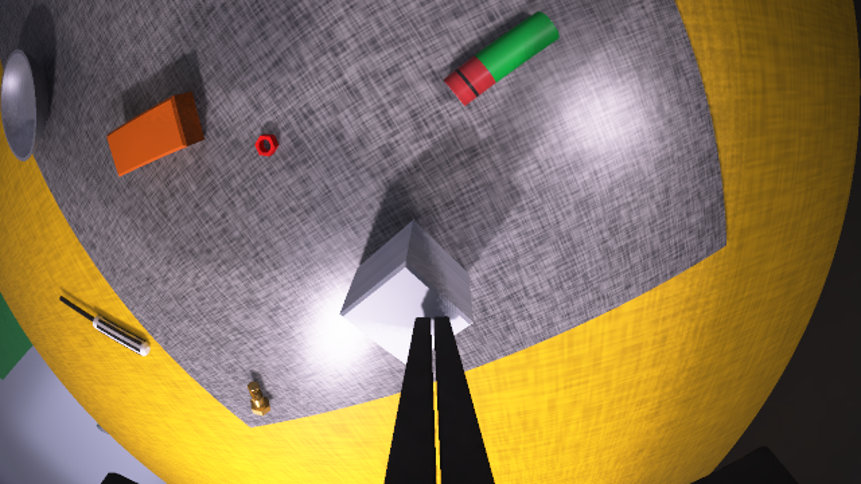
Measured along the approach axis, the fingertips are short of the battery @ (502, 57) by 0.009 m.
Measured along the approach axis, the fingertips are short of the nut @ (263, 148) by 0.033 m.
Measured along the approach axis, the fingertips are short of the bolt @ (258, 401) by 0.062 m.
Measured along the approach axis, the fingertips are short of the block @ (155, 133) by 0.017 m.
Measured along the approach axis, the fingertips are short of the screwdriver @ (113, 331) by 0.065 m.
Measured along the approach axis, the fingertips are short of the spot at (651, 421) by 0.070 m.
